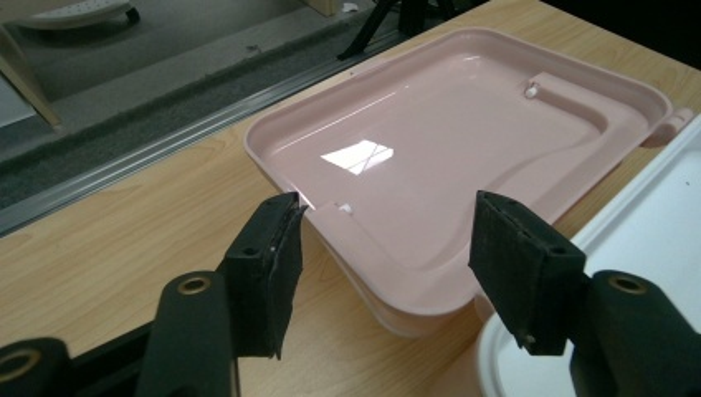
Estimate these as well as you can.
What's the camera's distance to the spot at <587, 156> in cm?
20

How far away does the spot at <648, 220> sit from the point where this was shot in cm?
18

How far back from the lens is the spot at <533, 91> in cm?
25

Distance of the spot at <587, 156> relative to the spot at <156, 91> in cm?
139

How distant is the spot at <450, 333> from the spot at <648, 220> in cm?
13

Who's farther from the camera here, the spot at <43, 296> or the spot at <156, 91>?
spot at <156, 91>

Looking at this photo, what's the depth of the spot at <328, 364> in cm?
23

